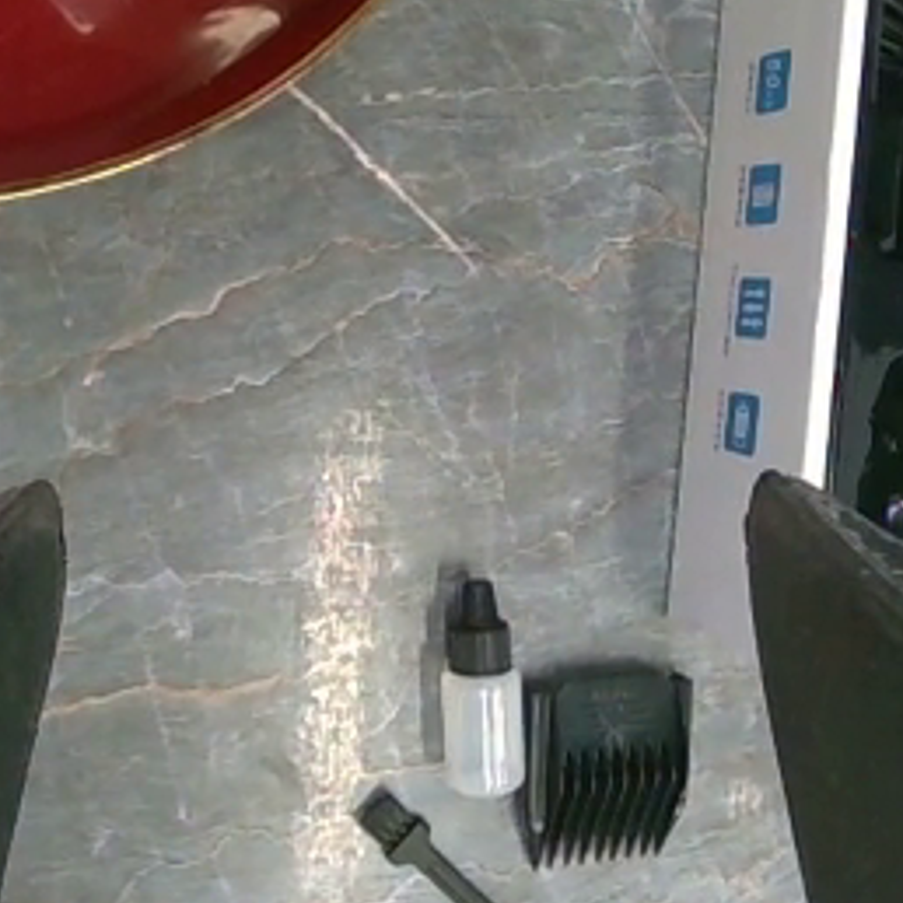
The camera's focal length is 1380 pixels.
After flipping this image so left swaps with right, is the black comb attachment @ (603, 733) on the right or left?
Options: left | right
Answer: left
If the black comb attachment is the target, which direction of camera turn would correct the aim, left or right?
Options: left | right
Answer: right
